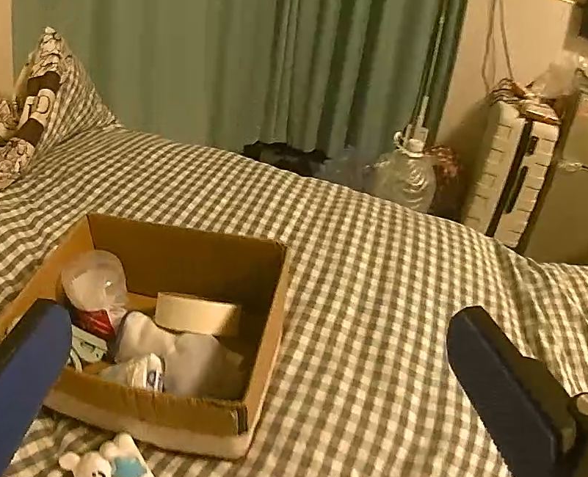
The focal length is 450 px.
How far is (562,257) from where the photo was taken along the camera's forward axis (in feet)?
5.89

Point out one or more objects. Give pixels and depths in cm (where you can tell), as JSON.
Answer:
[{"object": "small white plush toy", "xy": [108, 471], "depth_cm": 30.9}, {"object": "clear lidded tub", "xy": [95, 280]}, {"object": "tape roll", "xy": [197, 313], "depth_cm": 41.0}, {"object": "open cardboard box", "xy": [262, 313]}]

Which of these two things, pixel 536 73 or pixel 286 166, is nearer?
pixel 536 73

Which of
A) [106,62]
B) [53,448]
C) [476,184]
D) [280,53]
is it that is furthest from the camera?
[280,53]

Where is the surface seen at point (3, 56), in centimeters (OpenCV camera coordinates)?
(-61.0, -36.4, 75.1)

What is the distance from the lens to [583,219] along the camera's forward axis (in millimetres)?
1688

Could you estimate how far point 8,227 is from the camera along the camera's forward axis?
1.666 ft

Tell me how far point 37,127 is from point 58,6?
0.51 metres

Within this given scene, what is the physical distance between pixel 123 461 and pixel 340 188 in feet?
1.85

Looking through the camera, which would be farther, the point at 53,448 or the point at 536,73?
the point at 536,73

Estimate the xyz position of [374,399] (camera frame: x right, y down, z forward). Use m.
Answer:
(0.081, 0.161, 0.427)

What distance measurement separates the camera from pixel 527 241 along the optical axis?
1.84 metres

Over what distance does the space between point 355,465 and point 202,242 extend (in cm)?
26.2

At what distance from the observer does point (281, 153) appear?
2.42m

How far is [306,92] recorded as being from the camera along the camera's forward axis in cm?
233.4

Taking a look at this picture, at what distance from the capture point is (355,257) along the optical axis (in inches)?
23.63

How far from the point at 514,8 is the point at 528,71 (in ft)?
1.01

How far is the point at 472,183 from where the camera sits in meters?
1.89
